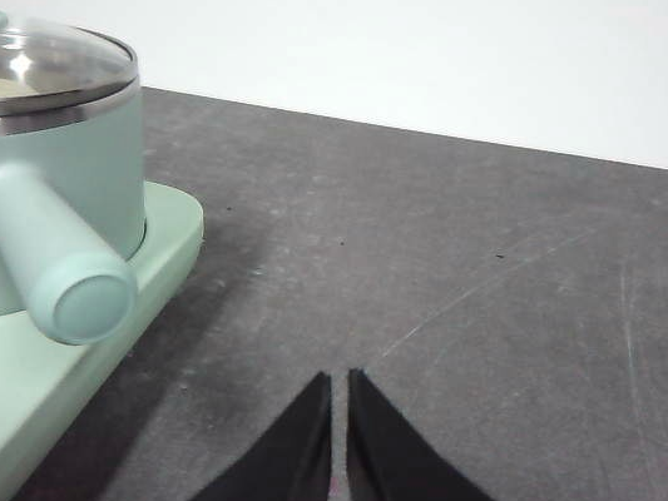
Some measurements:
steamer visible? Yes
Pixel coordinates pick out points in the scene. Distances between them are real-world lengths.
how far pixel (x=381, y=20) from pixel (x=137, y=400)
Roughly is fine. 21 inches
